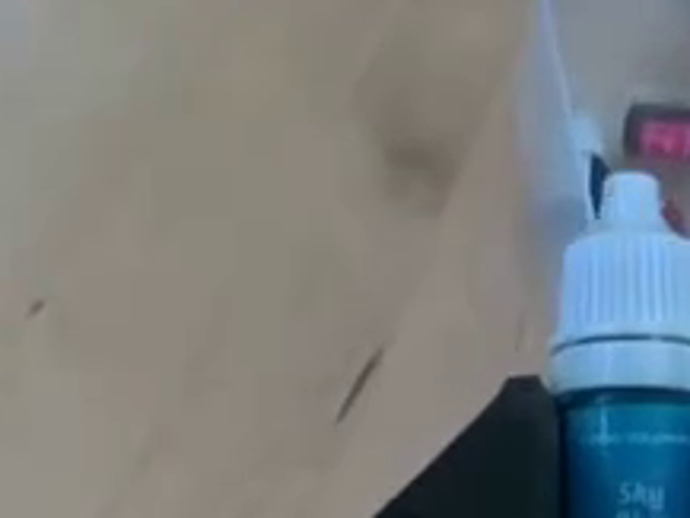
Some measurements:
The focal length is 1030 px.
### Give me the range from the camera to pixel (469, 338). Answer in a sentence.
Pixel (469, 338) appears at a camera distance of 29.7 centimetres.

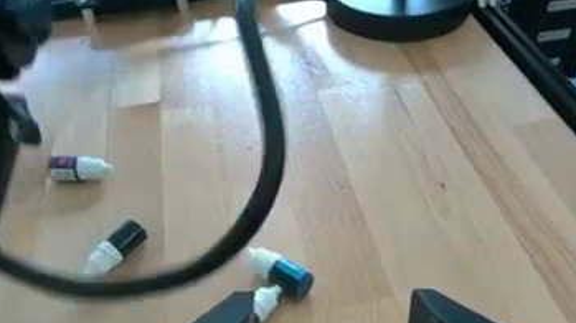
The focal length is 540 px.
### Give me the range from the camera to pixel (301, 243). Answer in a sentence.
Pixel (301, 243) appears at a camera distance of 36.7 centimetres.

